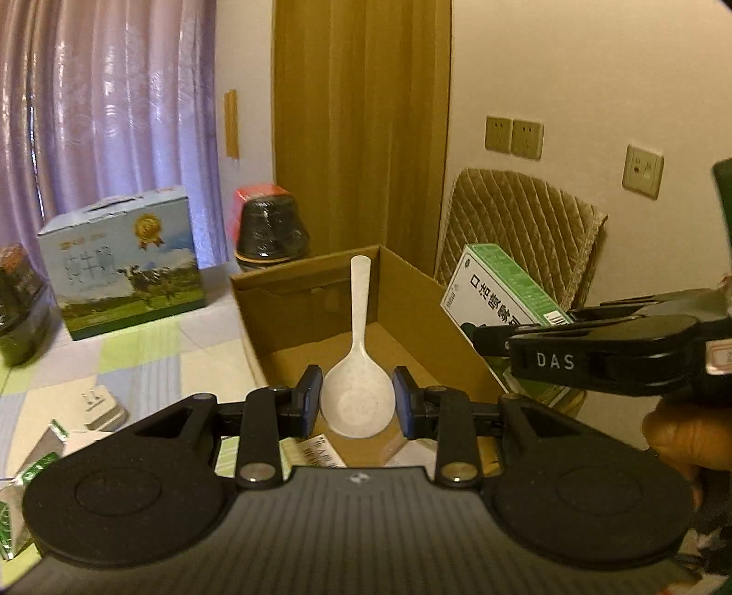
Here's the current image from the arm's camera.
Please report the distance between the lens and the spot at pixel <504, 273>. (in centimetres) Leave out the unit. 20.1
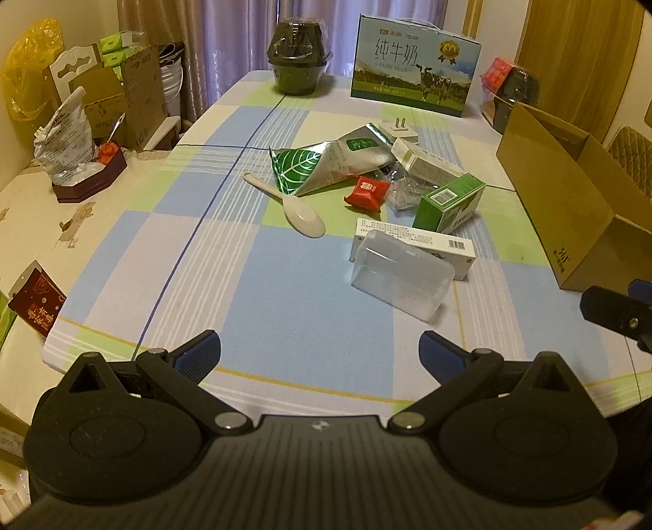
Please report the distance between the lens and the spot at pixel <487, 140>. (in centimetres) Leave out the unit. 55.5
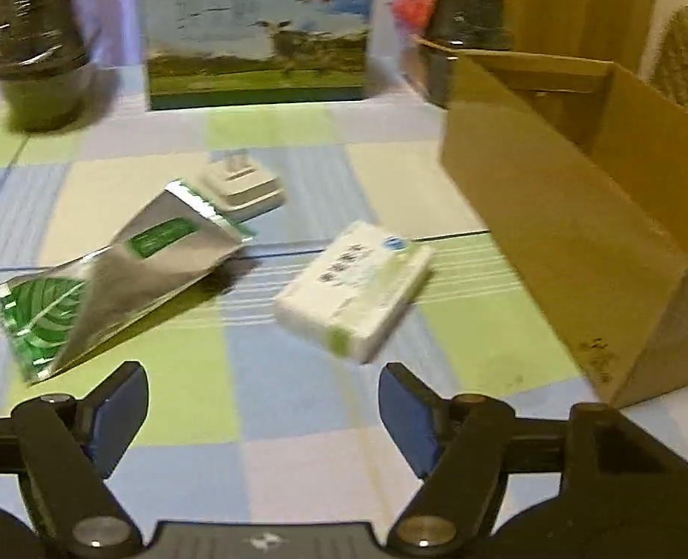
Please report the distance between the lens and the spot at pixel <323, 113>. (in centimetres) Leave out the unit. 64.5
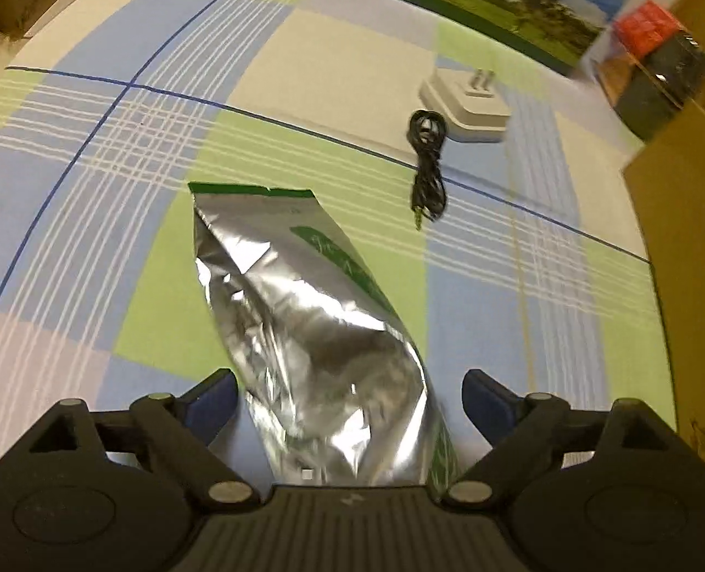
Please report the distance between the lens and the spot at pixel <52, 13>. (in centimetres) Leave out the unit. 66.9
